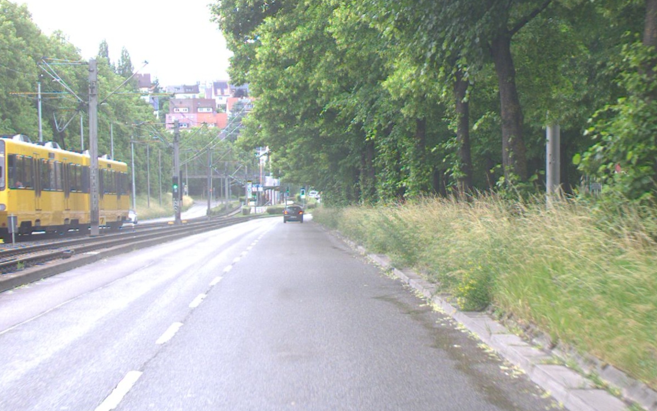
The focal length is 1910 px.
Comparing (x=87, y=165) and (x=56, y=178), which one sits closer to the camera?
(x=56, y=178)

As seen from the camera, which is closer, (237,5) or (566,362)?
(566,362)

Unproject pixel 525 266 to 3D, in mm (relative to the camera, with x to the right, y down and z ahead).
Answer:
(2030, 625, 19744)

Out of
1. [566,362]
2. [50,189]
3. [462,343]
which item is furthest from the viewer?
[50,189]

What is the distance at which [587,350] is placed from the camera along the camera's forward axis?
610 inches

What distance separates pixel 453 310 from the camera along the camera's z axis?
23.5 meters

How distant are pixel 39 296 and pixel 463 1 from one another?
8.06 m

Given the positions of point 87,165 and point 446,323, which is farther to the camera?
point 87,165

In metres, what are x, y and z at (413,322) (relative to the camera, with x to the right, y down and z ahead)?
(0.96, 1.31, 21.50)

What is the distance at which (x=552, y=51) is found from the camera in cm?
4170

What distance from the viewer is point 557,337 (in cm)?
1713

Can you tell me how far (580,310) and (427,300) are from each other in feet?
34.0

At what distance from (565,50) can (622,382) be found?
91.4 ft

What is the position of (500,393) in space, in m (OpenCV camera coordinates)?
(1.26, 1.37, 14.05)

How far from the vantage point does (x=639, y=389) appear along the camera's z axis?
1279 cm

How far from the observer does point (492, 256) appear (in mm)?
23483

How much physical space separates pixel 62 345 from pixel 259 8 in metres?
21.4

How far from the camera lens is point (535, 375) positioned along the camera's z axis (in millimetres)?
15434

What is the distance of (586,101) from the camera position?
48.2m

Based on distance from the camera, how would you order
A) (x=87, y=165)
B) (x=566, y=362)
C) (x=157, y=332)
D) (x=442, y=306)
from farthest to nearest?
(x=87, y=165)
(x=442, y=306)
(x=157, y=332)
(x=566, y=362)

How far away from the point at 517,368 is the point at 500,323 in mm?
3661

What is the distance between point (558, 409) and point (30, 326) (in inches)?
359

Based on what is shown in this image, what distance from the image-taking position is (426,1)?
97.9ft
